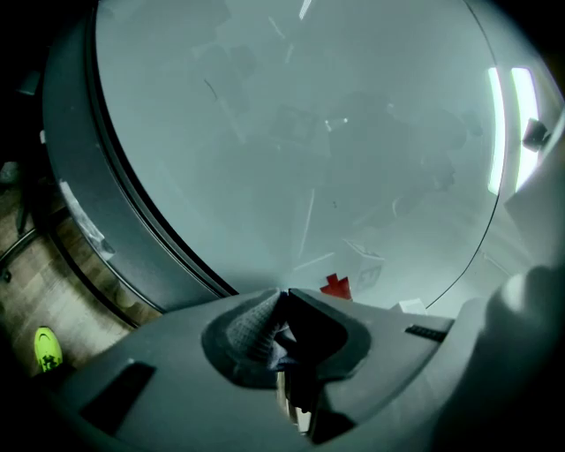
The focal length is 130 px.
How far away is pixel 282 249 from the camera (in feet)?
0.43

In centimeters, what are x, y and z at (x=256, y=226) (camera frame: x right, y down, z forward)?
(-2.3, 0.1, 11.9)

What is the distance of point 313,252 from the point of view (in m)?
0.14

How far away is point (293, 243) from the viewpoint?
0.427 ft

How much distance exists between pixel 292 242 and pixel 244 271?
5.6 centimetres

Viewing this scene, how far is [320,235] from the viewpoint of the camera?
132mm

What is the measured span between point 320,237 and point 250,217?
7.2 centimetres

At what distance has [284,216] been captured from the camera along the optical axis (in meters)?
0.12

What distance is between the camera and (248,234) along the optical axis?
119 mm

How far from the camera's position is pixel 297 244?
0.432 feet

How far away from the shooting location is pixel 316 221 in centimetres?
12.6

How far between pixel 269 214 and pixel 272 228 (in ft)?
0.04

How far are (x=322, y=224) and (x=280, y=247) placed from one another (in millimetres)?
48

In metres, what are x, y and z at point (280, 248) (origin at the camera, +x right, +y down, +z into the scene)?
(-0.002, 0.023, 0.130)

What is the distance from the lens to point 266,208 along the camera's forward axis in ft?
0.38

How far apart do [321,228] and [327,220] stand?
10 mm

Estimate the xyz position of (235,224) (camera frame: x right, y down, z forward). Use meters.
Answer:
(-0.041, 0.000, 0.114)
